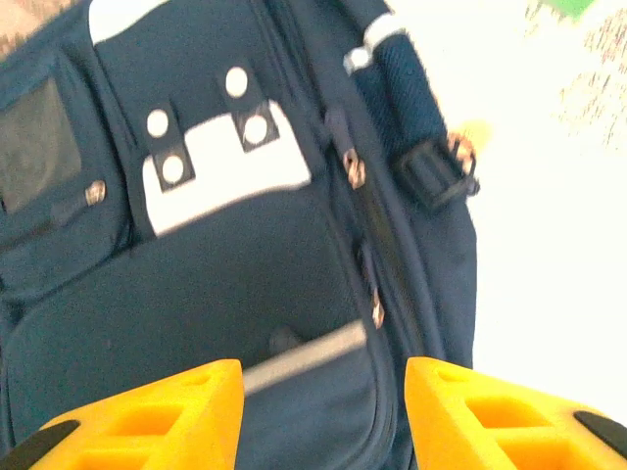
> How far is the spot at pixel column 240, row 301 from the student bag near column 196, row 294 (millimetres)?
~28 mm
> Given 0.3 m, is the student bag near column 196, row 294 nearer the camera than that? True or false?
true
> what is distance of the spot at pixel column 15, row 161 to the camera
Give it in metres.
~0.282 m
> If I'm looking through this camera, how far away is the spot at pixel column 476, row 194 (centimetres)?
~22.7 cm
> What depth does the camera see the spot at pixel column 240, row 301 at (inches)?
~8.0 in
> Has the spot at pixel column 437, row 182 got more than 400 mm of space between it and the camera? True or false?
false
